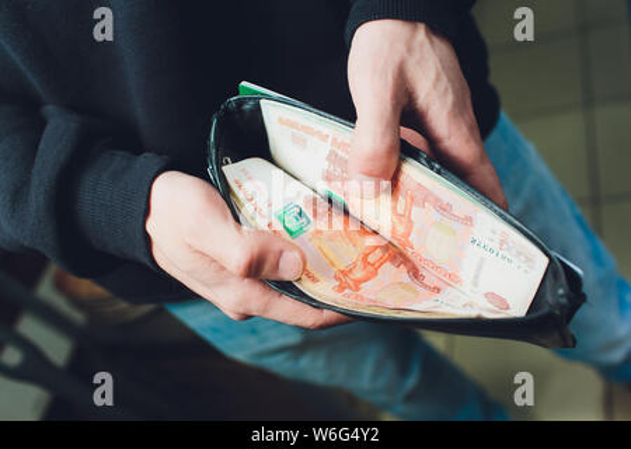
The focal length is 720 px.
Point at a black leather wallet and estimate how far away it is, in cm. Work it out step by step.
Location: (530, 329)
Edges: (213, 129), (572, 337)
Span in pixels = √((572 − 213)² + (337 − 129)²) = 415 px
Physical span ≈ 18.5 cm
Depth = focal length × physical span / span in pixels = 720 × 18.5 / 415 = 32.1 cm
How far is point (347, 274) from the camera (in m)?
0.36
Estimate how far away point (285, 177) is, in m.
0.38
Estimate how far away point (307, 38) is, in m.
0.38
